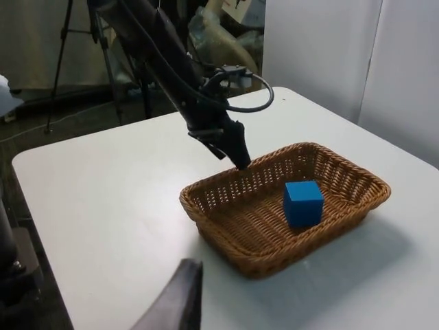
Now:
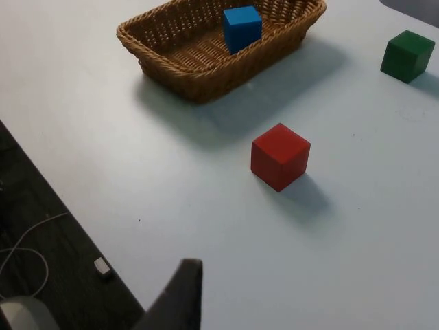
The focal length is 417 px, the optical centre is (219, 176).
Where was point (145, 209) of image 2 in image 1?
out of view
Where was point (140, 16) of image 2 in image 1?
[204, 181]
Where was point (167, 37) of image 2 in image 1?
[226, 199]
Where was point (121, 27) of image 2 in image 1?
[185, 192]
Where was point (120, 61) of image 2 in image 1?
[178, 217]
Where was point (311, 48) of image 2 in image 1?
[371, 226]
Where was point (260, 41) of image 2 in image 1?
[321, 225]
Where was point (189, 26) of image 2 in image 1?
[250, 189]
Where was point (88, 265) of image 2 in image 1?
out of view
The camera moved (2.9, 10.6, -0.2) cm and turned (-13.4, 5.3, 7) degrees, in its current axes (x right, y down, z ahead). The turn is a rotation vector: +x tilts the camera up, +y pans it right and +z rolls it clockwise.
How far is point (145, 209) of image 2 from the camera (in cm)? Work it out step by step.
Same point in image 1: out of view, so can't triangulate
Estimated depth ≈ 48.8 cm
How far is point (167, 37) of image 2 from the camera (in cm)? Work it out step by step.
Same point in image 1: (226, 199)
Lens distortion: small
Corrected for the turn = (226, 199) rotated by (13.4, -5.3, -7) degrees = (184, 102)
Parallax in y = 102 - 37 = 65 px
Pixels from centre = 102 - 176 = -74 px
Depth = (focal length · move down - pixels from centre · move ahead) / parallax = (417 · 10.6 - (-74) · (-0.2)) / 65 = (4420.2 - 14.8) / 65 = 4405.4 / 65 = 67.8 cm
